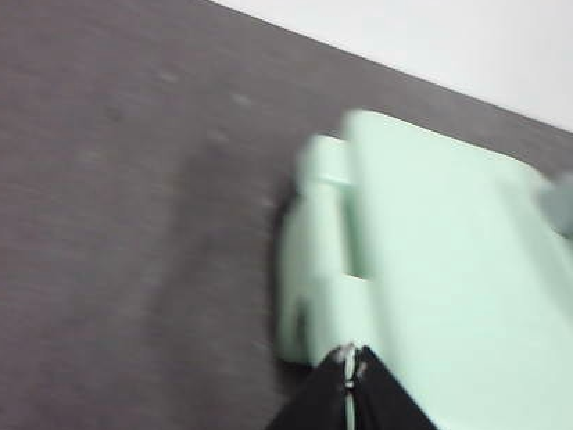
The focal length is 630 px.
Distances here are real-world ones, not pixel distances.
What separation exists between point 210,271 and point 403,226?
0.121m

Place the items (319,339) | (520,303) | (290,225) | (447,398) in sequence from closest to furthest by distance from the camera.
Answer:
1. (447,398)
2. (319,339)
3. (520,303)
4. (290,225)

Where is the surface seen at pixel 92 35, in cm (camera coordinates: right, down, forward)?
(-15.8, -14.8, 53.9)

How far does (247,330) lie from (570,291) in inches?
7.11

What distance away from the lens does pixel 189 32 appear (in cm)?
60.9

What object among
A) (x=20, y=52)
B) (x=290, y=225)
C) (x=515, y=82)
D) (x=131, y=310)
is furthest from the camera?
(x=515, y=82)

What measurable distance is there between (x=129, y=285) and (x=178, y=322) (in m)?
0.034

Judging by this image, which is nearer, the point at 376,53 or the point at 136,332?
the point at 136,332

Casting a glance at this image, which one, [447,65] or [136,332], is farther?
[447,65]

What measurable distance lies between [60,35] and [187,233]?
228 millimetres

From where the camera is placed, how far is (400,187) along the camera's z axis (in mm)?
357

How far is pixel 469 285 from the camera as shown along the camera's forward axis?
0.307 m

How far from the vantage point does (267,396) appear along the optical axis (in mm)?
327

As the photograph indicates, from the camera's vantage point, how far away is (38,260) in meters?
0.342

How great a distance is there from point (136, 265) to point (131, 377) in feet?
0.243

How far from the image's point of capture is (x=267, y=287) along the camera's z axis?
385mm

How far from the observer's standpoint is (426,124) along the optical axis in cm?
65.6

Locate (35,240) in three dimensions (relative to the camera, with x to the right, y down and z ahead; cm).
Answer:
(-13.2, 1.4, 35.2)

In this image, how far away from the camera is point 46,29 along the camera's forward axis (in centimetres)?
52.0

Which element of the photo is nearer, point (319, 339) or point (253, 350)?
point (319, 339)

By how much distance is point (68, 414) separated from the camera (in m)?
0.285

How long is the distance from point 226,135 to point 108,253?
167mm

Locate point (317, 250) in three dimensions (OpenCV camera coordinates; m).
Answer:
(0.016, 0.018, 0.320)
